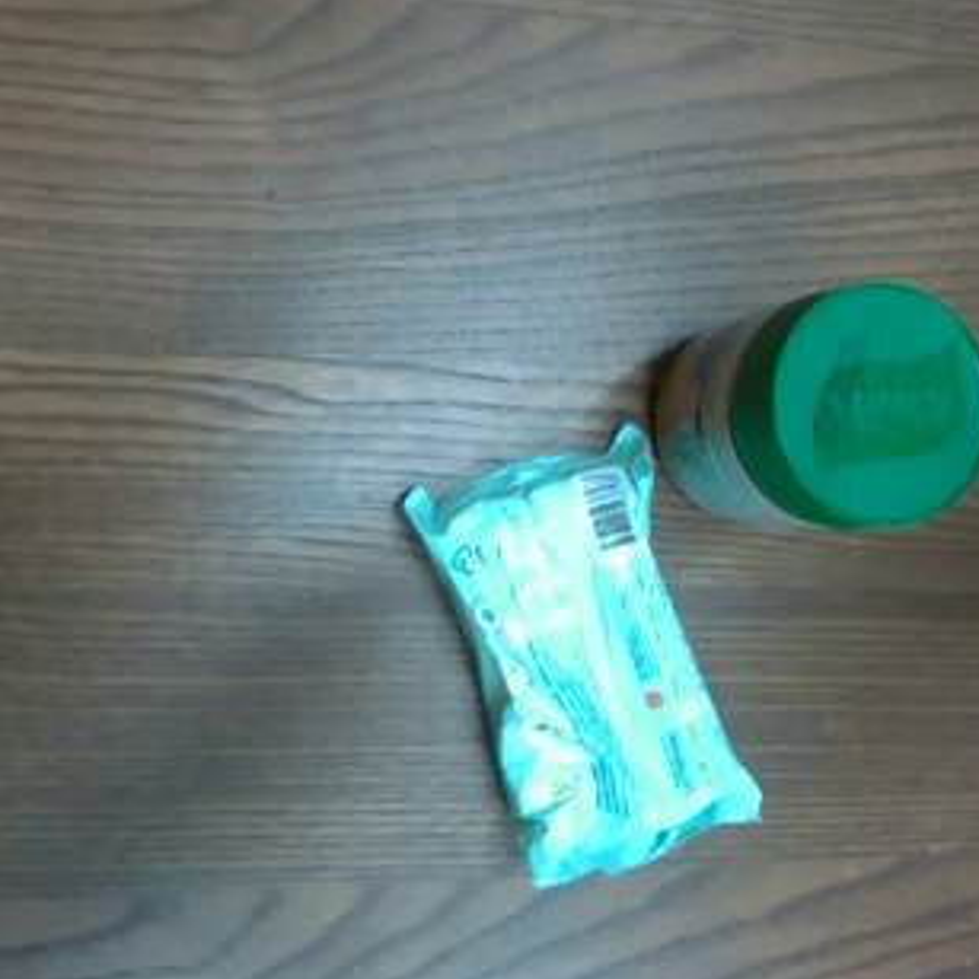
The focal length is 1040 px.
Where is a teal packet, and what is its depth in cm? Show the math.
Location: (623, 770)
Edges: (522, 465), (649, 860)
Size in pixels = √((649 − 522)² + (860 − 465)²) = 415 px
Actual size ≈ 12.5 cm
Distance = focal length × actual size / size in pixels = 1040 × 12.5 / 415 = 31.3 cm
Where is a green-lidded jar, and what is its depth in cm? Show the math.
Location: (827, 400)
Edges: (825, 291), (825, 524)
Size in pixels = 524 − 291 = 233 px
Actual size ≈ 6.0 cm
Distance = focal length × actual size / size in pixels = 1040 × 6.0 / 233 = 26.8 cm
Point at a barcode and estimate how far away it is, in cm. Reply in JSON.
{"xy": [607, 511], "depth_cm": 31.8}
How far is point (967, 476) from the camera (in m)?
0.270
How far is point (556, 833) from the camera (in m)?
0.303
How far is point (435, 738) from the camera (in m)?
0.327
